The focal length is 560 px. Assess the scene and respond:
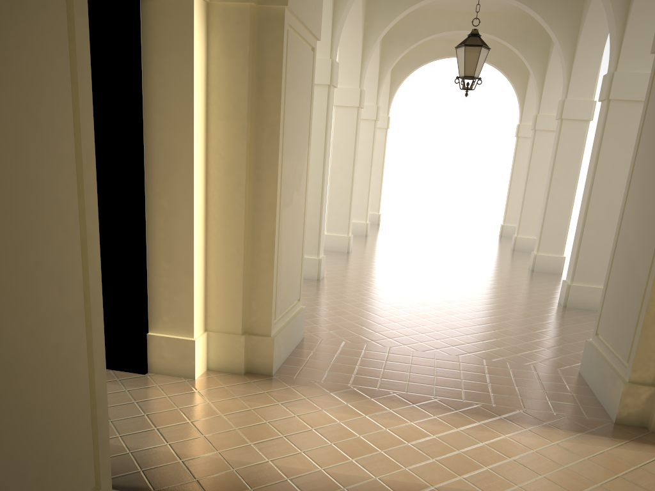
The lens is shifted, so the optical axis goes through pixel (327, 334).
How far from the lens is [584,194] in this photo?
1001 cm

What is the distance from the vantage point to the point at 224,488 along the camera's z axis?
13.0ft

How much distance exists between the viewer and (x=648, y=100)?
587 cm

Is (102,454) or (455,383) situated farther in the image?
(455,383)

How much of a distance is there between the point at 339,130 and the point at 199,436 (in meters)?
11.1

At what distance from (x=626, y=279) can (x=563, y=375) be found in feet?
4.70

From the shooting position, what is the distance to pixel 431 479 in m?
4.28

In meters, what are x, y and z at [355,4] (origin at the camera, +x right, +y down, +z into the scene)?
(0.64, -7.40, 12.55)

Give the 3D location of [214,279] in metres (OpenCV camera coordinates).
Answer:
(-1.18, -0.58, 5.85)

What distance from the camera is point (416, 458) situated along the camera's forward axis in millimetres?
4576

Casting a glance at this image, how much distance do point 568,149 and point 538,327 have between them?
6.43 m

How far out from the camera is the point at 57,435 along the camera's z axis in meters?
2.55

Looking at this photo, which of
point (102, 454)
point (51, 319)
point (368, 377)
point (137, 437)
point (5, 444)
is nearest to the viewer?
point (5, 444)

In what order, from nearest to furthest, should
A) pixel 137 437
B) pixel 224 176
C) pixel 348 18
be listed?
pixel 137 437 < pixel 224 176 < pixel 348 18

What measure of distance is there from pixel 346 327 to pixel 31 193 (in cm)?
608

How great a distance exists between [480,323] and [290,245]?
150 inches

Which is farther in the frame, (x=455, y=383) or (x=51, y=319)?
(x=455, y=383)

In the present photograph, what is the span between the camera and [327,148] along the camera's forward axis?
10.5m

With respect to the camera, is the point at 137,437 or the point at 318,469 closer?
the point at 318,469

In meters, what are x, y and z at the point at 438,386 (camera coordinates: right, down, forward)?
(1.21, 0.57, 6.13)

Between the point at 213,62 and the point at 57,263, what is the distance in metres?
3.62

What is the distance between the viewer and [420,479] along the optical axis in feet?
14.0

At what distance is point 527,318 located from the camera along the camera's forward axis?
9.30 meters
